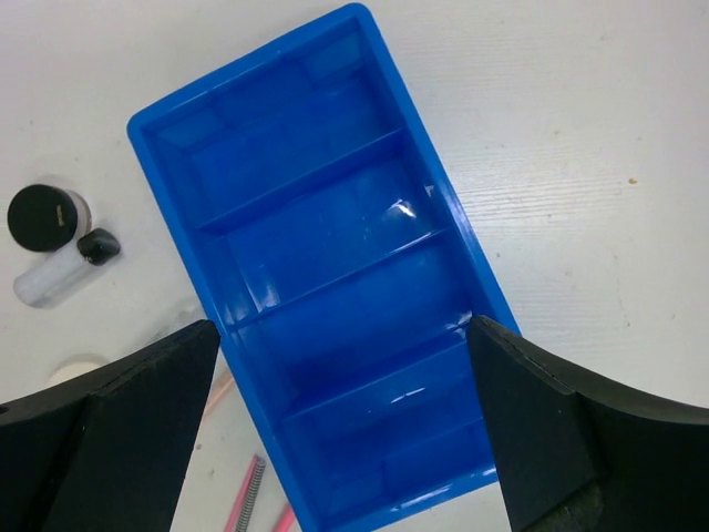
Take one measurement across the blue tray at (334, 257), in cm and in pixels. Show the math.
True span ≈ 34.2 cm
Edges: (243, 58), (442, 500)
Span in the image = √((442 - 243)² + (500 - 58)²) = 485 px
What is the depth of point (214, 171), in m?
0.39
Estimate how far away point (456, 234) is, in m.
0.30
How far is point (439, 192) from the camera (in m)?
0.30
